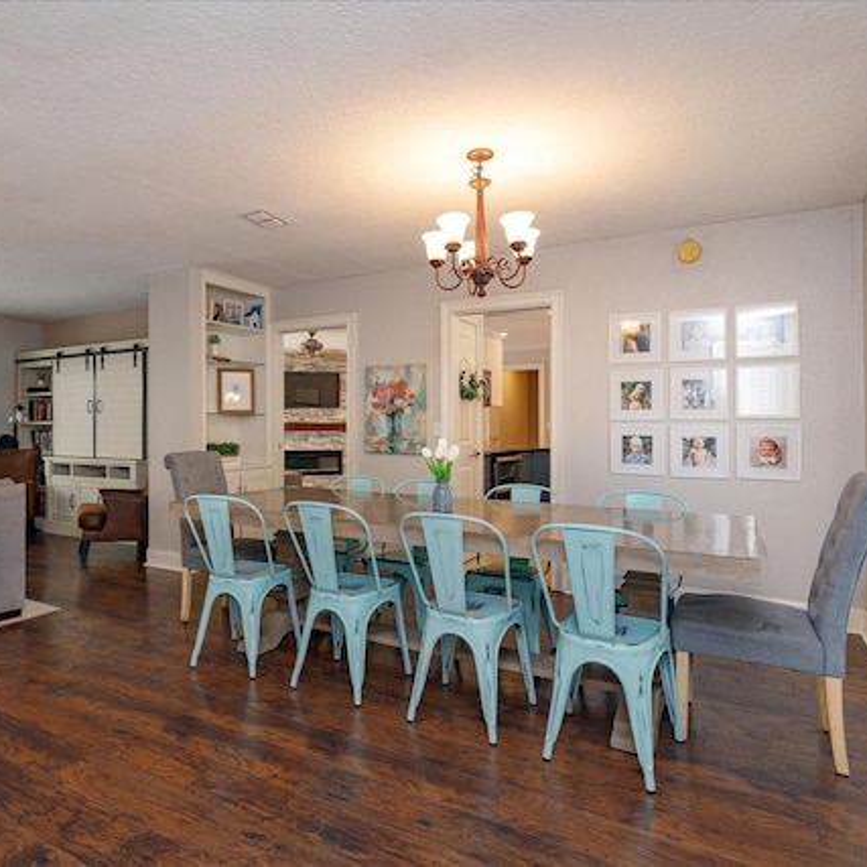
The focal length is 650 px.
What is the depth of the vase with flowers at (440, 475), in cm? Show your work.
Opposite edges: (440, 437), (440, 512)
Actual size ~ 35.2 cm
Size in the image = 512 - 437 = 75 px
Depth = focal length * actual size / size in the image = 650 * 35.2 / 75 = 305.1 cm
